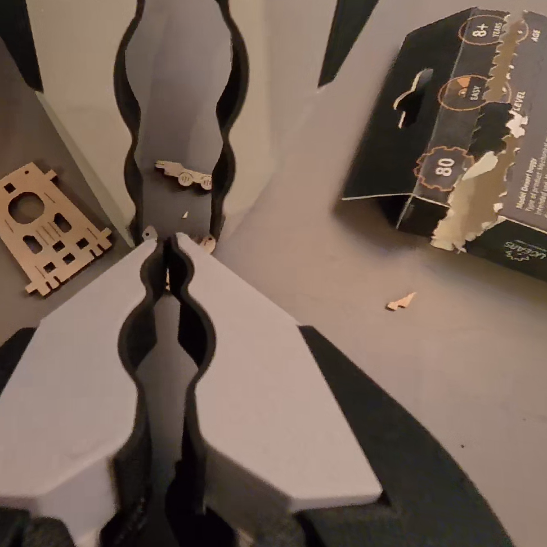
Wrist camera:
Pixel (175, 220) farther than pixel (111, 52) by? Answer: ~6.7 cm
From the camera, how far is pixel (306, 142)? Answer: ~19.7 cm
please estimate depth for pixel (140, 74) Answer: ~18.9 cm
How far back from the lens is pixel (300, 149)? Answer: ~19.4 cm
